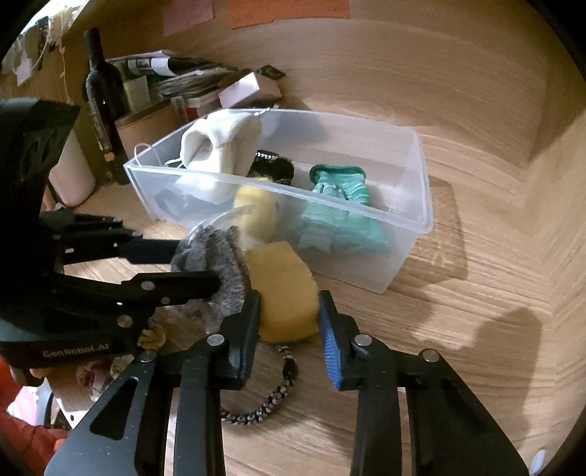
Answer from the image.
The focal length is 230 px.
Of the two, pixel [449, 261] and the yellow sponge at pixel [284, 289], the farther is pixel [449, 261].
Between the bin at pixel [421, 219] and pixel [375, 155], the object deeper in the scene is pixel [375, 155].
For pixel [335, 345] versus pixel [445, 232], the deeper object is pixel [445, 232].
